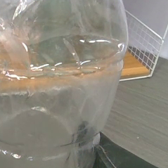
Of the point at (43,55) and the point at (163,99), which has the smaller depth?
the point at (43,55)
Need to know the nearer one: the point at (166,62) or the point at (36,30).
the point at (36,30)
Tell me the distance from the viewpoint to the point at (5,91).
8.4 centimeters
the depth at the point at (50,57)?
8.8 centimeters
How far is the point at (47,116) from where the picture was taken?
8.9 centimeters
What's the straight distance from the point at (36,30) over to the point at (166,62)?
55.3 centimeters
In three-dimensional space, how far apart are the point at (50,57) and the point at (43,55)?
0.2 centimeters
